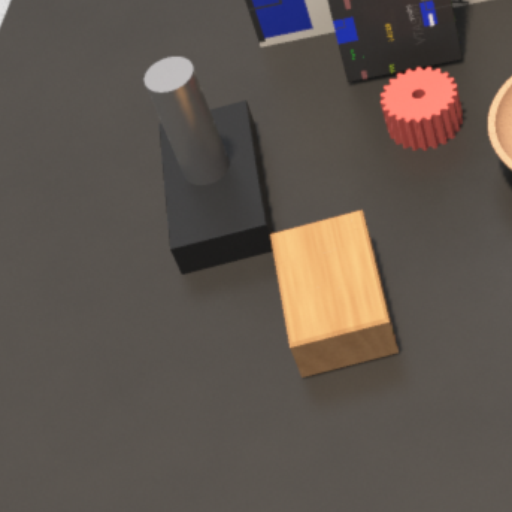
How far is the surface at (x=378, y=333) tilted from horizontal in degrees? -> 90 degrees
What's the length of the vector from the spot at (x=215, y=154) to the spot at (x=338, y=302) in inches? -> 3.9 in
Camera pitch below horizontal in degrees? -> 48 degrees
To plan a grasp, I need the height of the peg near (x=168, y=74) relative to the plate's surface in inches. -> 2.3 in
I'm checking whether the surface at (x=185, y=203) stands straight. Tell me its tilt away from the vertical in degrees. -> 90 degrees
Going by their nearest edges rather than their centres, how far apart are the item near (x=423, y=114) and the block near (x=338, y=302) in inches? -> 2.1 in
